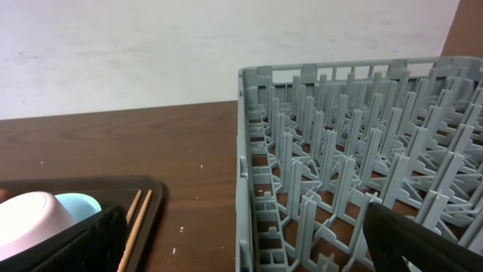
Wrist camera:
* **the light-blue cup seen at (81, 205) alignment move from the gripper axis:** 18 cm to the left, then 11 cm down
